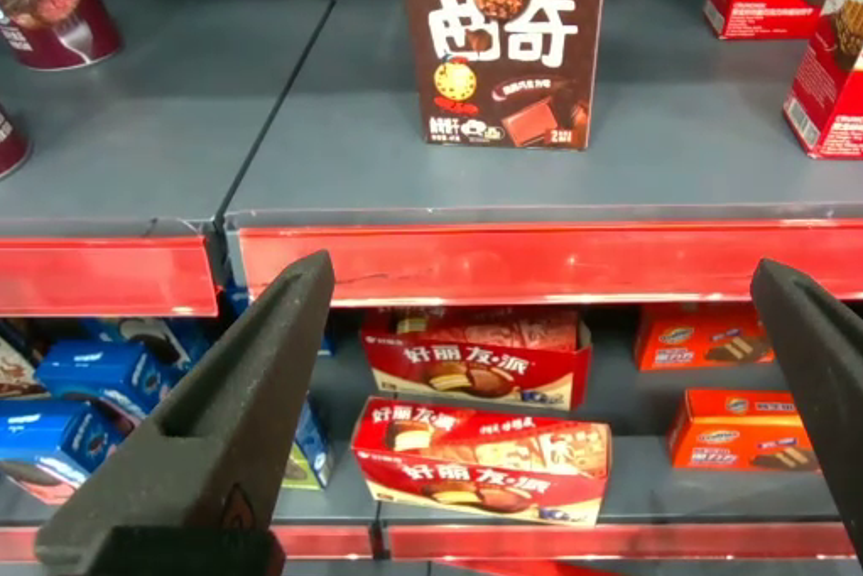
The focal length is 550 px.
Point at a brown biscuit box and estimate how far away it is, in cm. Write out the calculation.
Location: (504, 36)
Edge pixels: (416, 66), (595, 66)
Apparent span = 595 - 416 = 179 px
True span: about 9.0 cm
Depth = focal length * true span / apparent span = 550 * 9.0 / 179 = 27.7 cm
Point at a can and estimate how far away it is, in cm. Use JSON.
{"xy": [54, 21], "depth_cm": 36.5}
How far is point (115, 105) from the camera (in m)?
0.354
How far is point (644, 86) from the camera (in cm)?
34.6
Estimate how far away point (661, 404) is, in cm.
63.7
